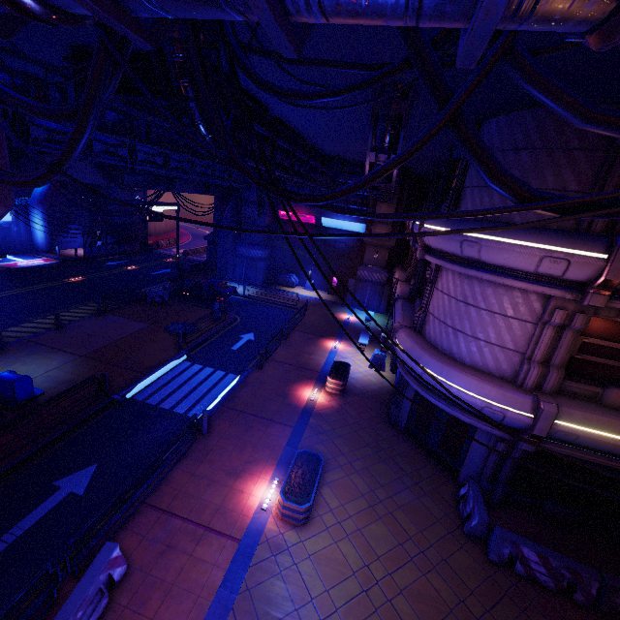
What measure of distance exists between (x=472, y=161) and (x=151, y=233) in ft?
162

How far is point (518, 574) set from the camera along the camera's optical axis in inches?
350

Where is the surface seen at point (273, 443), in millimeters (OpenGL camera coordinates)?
(-1441, -5284, -12297)

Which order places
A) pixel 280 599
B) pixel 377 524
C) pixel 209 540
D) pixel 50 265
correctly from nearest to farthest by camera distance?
pixel 280 599 < pixel 209 540 < pixel 377 524 < pixel 50 265

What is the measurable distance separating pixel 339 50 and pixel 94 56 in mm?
6033

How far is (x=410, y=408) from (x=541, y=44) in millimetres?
12148

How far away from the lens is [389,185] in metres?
11.6

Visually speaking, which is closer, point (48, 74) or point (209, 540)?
point (209, 540)

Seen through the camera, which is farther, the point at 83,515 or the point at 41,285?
the point at 41,285

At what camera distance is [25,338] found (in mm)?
16875

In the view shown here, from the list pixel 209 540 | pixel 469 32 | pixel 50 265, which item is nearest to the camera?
pixel 469 32

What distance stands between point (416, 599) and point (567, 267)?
9316mm

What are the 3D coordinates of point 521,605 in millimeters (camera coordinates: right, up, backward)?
(5575, -7794, -8164)

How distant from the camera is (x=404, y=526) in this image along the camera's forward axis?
32.1 feet

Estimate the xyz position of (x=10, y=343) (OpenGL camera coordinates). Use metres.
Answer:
(-15.69, -1.75, -16.22)

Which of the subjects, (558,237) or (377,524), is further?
(377,524)

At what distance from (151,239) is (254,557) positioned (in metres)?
44.9

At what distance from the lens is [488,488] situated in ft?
35.4

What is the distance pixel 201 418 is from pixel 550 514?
12883 mm

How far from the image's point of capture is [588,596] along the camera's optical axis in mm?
8289

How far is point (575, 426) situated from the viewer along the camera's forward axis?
8883mm

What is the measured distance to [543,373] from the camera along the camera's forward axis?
9344mm

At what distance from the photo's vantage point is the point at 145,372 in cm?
1552
